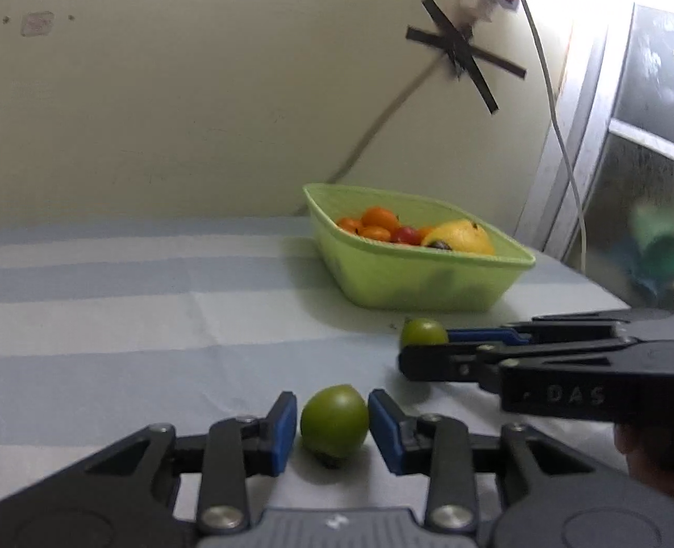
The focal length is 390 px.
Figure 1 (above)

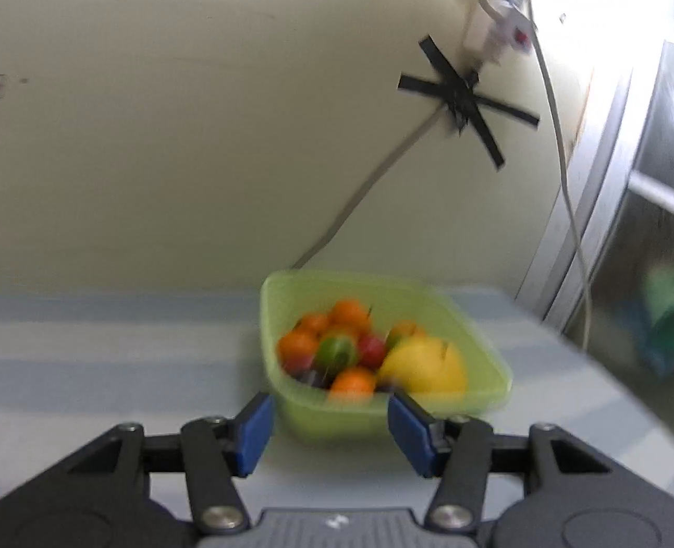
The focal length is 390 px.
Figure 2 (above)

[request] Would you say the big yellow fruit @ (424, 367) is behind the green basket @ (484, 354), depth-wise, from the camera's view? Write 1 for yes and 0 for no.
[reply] 0
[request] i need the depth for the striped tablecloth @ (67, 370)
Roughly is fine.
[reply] 24 centimeters
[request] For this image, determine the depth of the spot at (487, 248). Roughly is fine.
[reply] 55 centimeters
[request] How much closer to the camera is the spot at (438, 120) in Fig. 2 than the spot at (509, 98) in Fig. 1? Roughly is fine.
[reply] 11 centimeters
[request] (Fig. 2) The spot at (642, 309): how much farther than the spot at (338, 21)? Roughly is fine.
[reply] 14 centimeters
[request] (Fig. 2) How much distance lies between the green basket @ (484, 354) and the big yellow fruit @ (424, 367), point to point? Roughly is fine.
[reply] 7 centimeters
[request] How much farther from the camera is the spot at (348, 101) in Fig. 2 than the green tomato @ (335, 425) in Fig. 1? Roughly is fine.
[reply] 24 centimeters
